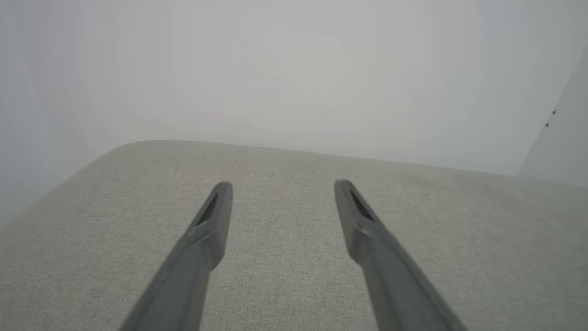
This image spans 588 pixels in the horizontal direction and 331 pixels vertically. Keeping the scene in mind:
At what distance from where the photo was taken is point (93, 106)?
24.92 inches

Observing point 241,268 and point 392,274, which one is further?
point 241,268

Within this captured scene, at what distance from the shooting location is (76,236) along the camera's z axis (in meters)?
0.27

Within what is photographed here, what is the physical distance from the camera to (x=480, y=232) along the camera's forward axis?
1.094ft

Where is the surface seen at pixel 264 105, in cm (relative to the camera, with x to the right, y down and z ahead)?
(-7.7, -15.4, 63.8)

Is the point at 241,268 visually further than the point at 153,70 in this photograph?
No

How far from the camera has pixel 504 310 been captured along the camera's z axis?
0.25m

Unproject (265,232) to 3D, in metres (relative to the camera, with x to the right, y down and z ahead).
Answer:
(-0.033, 0.076, 0.298)

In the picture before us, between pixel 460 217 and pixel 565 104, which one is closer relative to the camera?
pixel 460 217

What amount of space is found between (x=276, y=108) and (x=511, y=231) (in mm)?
504

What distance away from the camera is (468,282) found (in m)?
0.27

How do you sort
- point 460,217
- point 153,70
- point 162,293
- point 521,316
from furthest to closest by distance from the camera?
point 153,70 → point 460,217 → point 521,316 → point 162,293

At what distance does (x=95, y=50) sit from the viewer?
0.56 meters

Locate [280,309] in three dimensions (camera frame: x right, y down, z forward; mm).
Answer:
(-12, 123, 227)

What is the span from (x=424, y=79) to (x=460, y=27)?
0.13 m

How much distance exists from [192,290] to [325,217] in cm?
27.0

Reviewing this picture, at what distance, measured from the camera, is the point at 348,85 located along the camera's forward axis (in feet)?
2.04

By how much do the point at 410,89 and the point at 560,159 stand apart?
1.734ft

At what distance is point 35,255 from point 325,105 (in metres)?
0.58

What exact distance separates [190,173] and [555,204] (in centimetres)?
60.2

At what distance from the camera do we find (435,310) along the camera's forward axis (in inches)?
2.18

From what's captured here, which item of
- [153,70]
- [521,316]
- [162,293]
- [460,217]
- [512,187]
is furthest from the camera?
[153,70]

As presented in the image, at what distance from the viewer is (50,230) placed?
0.910 ft
